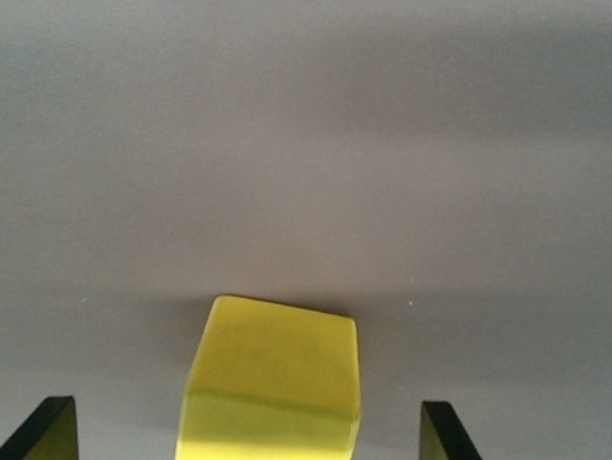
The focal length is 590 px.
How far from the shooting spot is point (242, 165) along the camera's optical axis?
0.185 m

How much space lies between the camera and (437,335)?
207mm

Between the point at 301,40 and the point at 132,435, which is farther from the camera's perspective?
the point at 132,435

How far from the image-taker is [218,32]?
168mm

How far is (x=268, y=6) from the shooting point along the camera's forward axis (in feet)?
0.538

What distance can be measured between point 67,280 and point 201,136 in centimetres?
7.5

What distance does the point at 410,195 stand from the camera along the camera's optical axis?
0.609 feet

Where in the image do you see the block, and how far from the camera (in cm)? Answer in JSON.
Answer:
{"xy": [271, 415], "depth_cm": 16.2}

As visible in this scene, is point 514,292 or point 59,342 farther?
point 59,342

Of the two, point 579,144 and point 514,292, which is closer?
point 579,144

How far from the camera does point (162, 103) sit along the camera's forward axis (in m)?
0.177

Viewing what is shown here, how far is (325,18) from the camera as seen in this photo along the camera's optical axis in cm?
16.4

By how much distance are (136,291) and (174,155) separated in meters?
0.054

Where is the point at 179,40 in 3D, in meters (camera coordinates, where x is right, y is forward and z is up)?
(-0.038, 0.169, 0.056)

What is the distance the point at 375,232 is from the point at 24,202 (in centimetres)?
11.8

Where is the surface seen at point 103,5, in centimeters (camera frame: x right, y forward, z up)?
(-5.9, 16.6, 6.6)

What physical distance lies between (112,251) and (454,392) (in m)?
0.132

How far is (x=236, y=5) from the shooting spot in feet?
0.538
